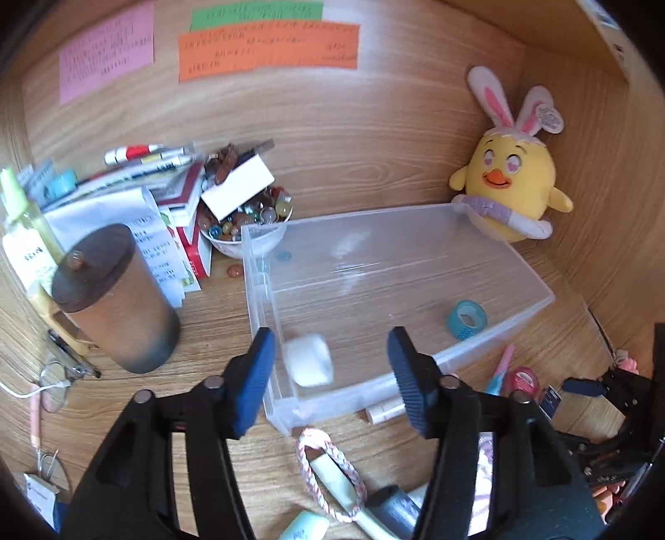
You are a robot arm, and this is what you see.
Say the depth of the point at [269, 419]. (Unit: inches) No need to be exact.
=> 4 inches, roughly.
Say the depth of the point at [432, 196]. (Unit: inches) No need to be exact.
=> 16 inches, roughly.
Say the depth of the point at [493, 293]. (Unit: inches) No need to be exact.
=> 10 inches, roughly.
Say the depth of the point at [236, 116]. (Unit: inches) No need to be exact.
=> 10 inches, roughly.
Say the depth of the point at [189, 85]. (Unit: inches) No need to be exact.
=> 8 inches, roughly.
Say the depth of the point at [188, 119]. (Unit: inches) No need to be exact.
=> 9 inches, roughly.
Range to the point at [392, 395], in inches? No need to be exact.
=> Approximately 7 inches.
